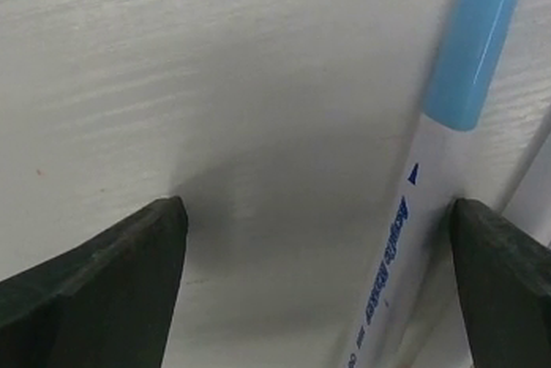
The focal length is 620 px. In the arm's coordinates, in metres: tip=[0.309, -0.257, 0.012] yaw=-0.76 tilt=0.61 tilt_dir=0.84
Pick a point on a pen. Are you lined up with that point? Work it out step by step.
Pen: at (472, 43)
Spot straight below the gripper: (318, 210)
Error right in the picture ≈ 0.034 m
Error up in the picture ≈ 0.041 m
Picture right, in the arm's axes = (cos(yaw), sin(yaw)) = (cos(-0.76), sin(-0.76)) = (0.725, -0.689)
Picture up, in the arm's axes = (-sin(yaw), cos(yaw)) = (0.689, 0.725)
Move = error right · picture right + error up · picture up = 0.034 · (0.725, -0.689) + 0.041 · (0.689, 0.725) = (0.053, 0.006) m
Target = tip + move = (0.309, -0.257) + (0.053, 0.006) = (0.362, -0.251) m
Distance to move = √(0.053² + 0.006²) = 0.053 m
Lined up (within 0.02 m)? 0.053 ≥ 0.02, so no
